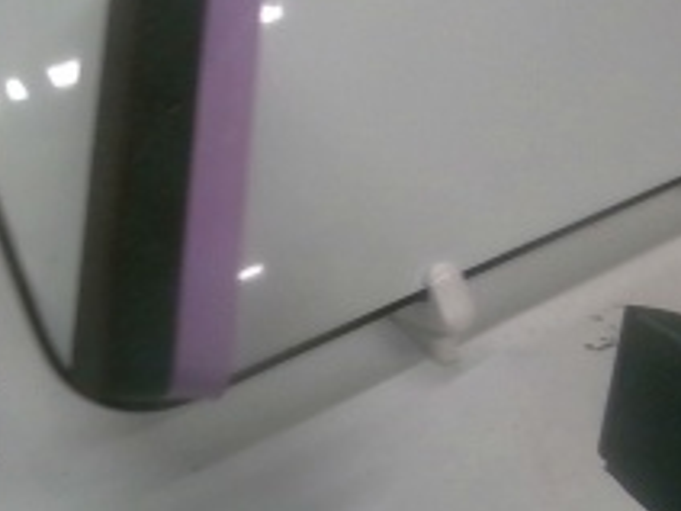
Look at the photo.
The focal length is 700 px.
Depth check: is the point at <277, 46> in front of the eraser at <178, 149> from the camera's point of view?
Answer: no
